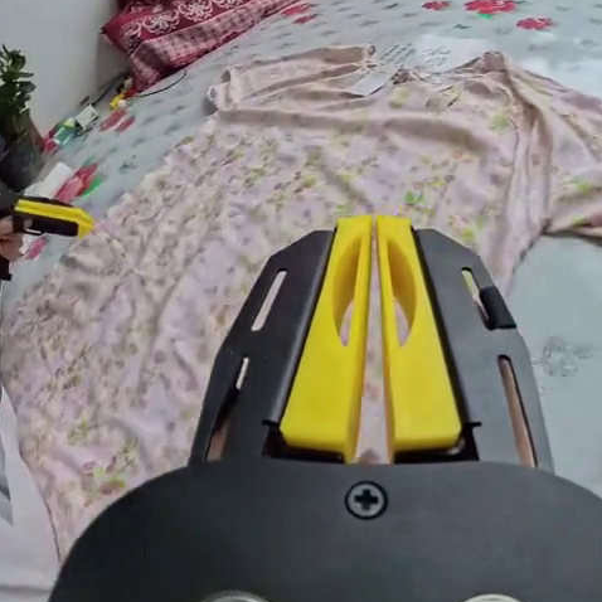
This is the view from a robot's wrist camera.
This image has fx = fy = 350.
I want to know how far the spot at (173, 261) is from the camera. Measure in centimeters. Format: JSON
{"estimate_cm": 48.1}
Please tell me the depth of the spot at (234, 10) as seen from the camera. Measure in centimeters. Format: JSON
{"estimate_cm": 98.3}
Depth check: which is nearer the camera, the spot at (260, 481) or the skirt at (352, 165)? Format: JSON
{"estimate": "spot at (260, 481)"}
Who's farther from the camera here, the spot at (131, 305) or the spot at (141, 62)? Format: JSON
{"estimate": "spot at (141, 62)"}
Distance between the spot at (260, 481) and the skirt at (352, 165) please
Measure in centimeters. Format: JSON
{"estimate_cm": 44.2}
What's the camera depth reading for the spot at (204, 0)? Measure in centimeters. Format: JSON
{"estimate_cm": 92.6}
